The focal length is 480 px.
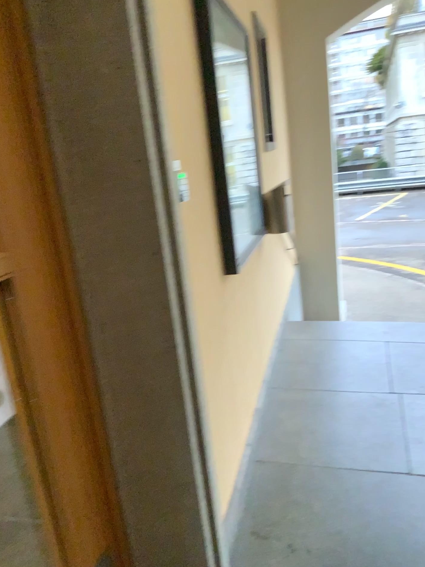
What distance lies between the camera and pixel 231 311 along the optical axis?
1997 mm

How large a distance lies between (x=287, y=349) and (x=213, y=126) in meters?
1.91

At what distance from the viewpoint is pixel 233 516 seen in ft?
5.86

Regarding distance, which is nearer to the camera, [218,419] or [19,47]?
[19,47]

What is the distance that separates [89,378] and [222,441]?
0.70 metres

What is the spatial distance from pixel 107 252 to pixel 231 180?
839mm

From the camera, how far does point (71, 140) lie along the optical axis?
1.16m

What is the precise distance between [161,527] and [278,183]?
6.90 feet

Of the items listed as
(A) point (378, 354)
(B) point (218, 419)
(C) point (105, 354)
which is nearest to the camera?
(C) point (105, 354)

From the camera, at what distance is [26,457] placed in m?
1.26

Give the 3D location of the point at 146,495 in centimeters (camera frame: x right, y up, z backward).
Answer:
(-20, -63, -143)

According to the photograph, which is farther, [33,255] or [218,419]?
[218,419]

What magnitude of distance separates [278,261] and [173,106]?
208 centimetres

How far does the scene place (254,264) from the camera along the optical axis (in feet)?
8.29

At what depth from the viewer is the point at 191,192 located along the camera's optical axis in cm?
157

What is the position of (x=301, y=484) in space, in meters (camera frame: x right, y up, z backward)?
(0.37, -0.84, -2.01)

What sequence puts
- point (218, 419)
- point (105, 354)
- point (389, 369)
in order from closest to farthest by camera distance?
point (105, 354) → point (218, 419) → point (389, 369)

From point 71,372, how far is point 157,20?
89cm

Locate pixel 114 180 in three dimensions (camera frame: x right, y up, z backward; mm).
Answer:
(-243, 255, -1185)

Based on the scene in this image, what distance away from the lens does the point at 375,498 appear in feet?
6.21

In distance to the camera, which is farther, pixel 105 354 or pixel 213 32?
pixel 213 32

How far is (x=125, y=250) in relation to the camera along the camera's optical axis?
123 centimetres

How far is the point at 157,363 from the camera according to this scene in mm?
1314
